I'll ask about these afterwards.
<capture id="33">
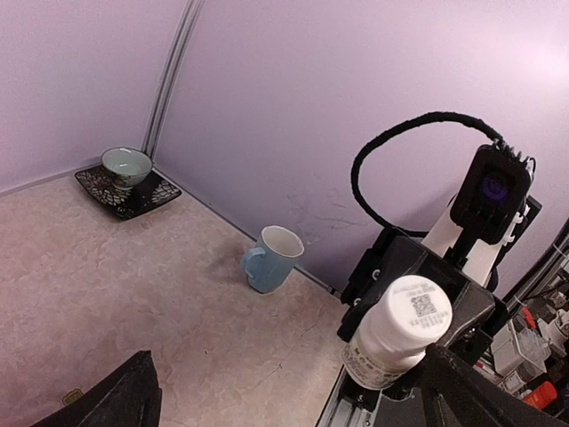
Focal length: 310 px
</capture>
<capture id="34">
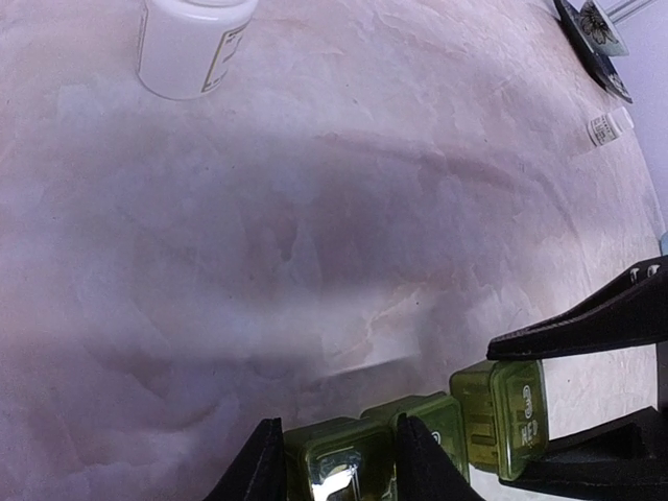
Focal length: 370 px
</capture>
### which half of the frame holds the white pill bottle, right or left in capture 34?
Left

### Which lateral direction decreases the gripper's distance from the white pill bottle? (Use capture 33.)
Right

